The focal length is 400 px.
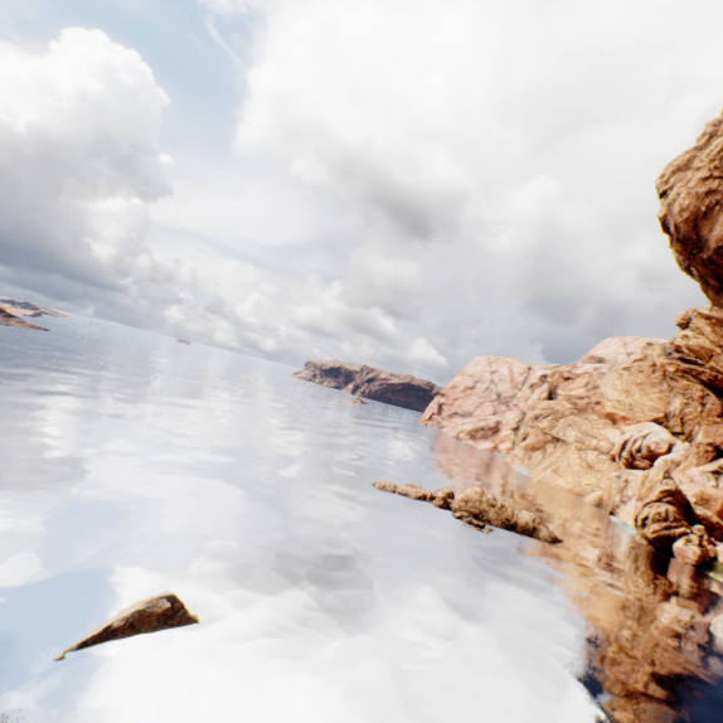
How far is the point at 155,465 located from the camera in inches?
1207

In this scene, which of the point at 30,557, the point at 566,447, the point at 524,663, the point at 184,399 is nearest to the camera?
the point at 30,557

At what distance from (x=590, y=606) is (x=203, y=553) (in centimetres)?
2297

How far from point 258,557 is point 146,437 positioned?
2218 centimetres

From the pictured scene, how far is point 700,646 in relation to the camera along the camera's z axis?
912 inches

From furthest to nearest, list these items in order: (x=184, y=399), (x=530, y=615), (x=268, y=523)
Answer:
(x=184, y=399) → (x=268, y=523) → (x=530, y=615)

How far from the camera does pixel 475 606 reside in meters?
21.3

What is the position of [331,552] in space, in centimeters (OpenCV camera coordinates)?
(-173, 1106, 2348)

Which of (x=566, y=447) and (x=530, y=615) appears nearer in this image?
(x=530, y=615)

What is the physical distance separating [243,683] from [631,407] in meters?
77.0

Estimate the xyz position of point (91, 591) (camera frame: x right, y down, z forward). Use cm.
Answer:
(-1023, 870, 1534)

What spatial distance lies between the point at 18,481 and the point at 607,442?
80118 mm

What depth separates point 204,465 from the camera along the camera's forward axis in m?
33.5

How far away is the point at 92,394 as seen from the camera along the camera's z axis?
49964mm

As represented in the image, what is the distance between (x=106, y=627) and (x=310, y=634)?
23.5ft

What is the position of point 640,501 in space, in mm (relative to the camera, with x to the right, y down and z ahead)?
(31176, 15732, 45312)

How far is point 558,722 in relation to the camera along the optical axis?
1462cm

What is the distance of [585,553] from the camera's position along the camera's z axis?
3513cm

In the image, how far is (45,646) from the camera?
490 inches

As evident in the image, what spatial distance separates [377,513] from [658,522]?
102 feet

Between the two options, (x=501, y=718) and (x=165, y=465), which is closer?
(x=501, y=718)

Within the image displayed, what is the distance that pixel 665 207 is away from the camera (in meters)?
25.7
